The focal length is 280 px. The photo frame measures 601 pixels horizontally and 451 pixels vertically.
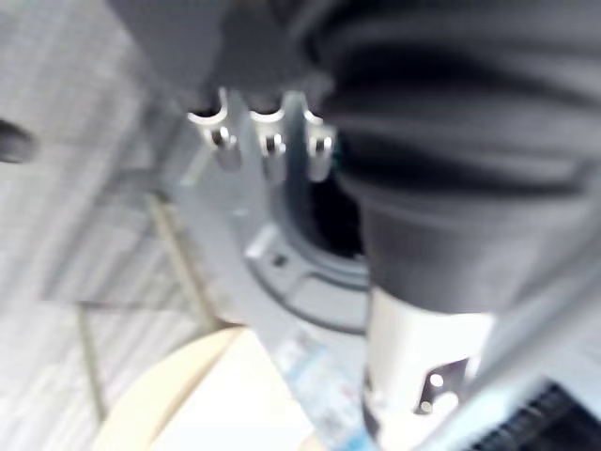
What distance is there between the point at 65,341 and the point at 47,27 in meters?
0.748

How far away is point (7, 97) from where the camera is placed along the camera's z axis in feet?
1.450

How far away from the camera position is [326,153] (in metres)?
0.176

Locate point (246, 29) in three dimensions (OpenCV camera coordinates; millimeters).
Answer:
(-14, -46, 65)

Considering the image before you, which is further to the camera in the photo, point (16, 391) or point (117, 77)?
point (16, 391)

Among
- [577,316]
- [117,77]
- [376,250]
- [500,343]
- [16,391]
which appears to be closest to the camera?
[376,250]

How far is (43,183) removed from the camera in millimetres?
540

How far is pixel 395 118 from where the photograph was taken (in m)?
0.051

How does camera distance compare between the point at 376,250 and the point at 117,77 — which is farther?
the point at 117,77

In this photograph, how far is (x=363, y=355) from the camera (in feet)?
0.914

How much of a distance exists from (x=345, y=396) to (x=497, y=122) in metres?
0.297

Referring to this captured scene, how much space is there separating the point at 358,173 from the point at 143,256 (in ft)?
2.716

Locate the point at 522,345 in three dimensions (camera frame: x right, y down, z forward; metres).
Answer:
(0.155, 0.082, 0.207)

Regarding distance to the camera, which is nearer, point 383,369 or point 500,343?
point 383,369

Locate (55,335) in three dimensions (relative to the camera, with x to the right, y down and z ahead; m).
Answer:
(-0.664, 0.271, 0.743)

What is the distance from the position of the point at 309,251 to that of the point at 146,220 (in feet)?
1.730

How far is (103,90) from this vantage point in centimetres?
50.8

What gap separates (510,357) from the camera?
0.210 m

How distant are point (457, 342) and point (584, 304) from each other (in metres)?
0.199

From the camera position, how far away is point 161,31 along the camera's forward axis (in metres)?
0.077

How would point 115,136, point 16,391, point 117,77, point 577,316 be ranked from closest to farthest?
1. point 577,316
2. point 117,77
3. point 115,136
4. point 16,391

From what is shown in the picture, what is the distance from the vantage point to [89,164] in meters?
0.565

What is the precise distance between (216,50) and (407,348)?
9.3 centimetres
